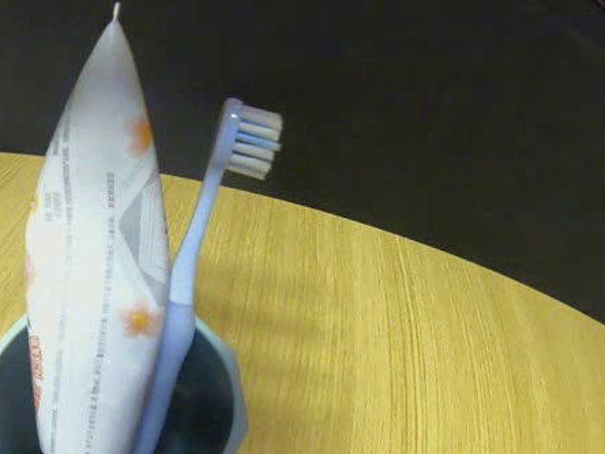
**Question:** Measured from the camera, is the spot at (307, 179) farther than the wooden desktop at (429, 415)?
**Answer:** Yes

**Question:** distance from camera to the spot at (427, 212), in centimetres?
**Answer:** 41.8

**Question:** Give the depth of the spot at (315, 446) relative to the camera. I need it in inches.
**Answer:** 9.1

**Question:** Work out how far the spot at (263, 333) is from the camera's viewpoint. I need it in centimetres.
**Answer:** 28.8

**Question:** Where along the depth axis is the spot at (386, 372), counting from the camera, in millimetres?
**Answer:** 297

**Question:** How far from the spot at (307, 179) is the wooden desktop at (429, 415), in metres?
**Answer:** 0.242

